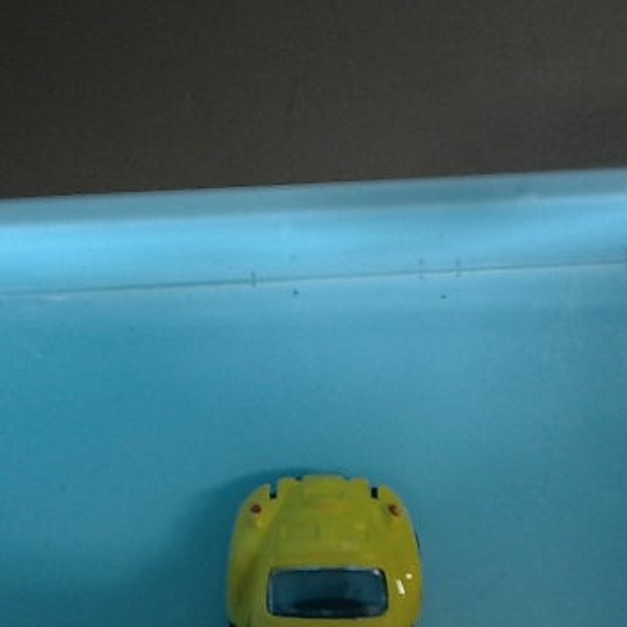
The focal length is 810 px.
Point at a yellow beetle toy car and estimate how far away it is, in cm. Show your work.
Position in the image: (323, 569)
Edges: (228, 616), (418, 616)
Apparent size = 418 - 228 = 190 px
Actual size: about 4.3 cm
Depth = focal length * actual size / apparent size = 810 * 4.3 / 190 = 18.3 cm
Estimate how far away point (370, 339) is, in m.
0.21
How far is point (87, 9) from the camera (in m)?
0.20
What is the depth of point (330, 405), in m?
0.21
